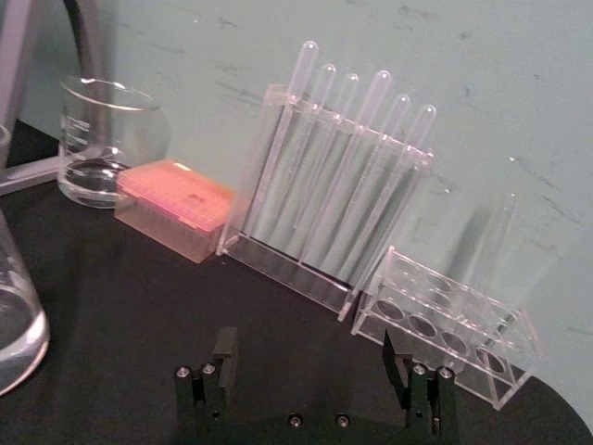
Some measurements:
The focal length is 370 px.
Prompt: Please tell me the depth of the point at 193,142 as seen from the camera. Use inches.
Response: 17 inches

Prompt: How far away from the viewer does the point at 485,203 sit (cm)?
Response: 36 centimeters

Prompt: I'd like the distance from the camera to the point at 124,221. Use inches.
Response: 15 inches

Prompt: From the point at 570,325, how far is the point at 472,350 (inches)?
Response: 4 inches

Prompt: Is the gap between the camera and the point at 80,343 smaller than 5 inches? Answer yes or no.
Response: No

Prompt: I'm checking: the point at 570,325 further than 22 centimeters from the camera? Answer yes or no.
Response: Yes

